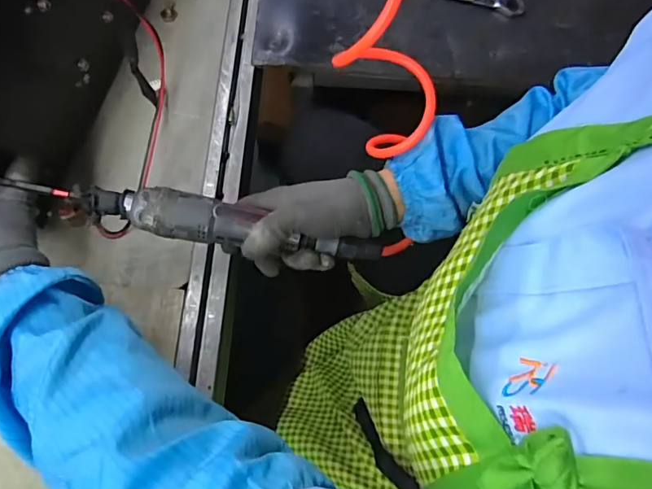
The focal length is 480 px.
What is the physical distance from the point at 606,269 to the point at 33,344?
32.4 centimetres

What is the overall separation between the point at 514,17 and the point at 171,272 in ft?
1.631

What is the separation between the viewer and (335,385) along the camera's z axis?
25.78 inches

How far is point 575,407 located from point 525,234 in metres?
0.105

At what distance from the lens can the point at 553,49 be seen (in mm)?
575

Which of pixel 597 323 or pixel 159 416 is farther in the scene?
pixel 159 416

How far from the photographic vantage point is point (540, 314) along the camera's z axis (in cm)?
23.9

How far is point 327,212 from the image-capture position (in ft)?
1.298

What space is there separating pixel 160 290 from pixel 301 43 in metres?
0.323

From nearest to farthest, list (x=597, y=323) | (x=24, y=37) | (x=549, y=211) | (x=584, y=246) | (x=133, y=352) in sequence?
(x=597, y=323) → (x=584, y=246) → (x=549, y=211) → (x=133, y=352) → (x=24, y=37)

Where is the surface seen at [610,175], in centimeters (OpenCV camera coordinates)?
(13.9, -3.4, 24.0)

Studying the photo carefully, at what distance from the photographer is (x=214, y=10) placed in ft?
1.893

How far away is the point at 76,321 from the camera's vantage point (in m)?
0.314

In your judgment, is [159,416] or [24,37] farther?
[24,37]

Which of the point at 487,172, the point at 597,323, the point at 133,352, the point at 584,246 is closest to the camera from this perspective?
the point at 597,323

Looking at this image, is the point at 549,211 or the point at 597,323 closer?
the point at 597,323

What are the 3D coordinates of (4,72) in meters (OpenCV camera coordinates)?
(-0.324, -0.174, 0.467)

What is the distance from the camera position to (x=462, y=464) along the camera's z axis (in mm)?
236

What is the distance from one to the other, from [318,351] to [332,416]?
0.138m

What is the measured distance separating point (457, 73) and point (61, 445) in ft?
1.709

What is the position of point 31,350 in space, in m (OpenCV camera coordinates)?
(-0.186, 0.067, 0.296)

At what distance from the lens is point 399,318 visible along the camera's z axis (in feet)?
1.740

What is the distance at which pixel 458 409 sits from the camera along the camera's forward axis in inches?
9.07
